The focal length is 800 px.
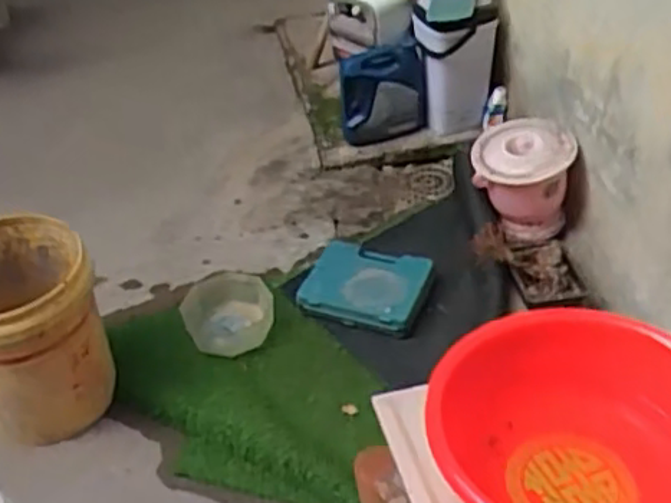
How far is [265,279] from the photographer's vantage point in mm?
1774

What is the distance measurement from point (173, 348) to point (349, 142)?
2.412 feet

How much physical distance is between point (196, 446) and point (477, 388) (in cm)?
65.0

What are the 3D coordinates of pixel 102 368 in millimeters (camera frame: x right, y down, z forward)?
(-443, 223, 1530)

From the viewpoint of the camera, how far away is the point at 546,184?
5.676 feet

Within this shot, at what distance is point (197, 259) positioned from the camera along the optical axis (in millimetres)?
1911

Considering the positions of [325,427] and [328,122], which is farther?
[328,122]

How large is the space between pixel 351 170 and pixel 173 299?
0.575 m

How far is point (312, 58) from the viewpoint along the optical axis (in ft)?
7.681

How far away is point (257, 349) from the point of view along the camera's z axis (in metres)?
1.674

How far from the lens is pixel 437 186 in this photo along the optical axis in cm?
209.5

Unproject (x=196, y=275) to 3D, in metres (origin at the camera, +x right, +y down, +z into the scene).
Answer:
(-0.316, 0.054, 1.822)

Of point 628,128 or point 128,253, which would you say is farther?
point 128,253

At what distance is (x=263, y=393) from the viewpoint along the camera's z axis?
1.600 metres

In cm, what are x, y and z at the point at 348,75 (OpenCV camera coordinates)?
(3.1, -42.7, 195.4)

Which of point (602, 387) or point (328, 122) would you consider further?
point (328, 122)

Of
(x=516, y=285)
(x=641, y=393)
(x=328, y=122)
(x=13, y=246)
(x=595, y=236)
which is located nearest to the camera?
(x=641, y=393)

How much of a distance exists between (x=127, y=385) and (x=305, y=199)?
0.654m

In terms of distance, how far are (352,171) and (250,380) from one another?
658 millimetres

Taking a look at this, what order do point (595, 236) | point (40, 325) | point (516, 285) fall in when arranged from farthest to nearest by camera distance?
point (595, 236)
point (516, 285)
point (40, 325)

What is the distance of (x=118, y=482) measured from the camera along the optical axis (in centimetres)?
145.8

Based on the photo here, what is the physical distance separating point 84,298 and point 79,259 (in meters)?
0.111

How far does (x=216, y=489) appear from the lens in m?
1.440
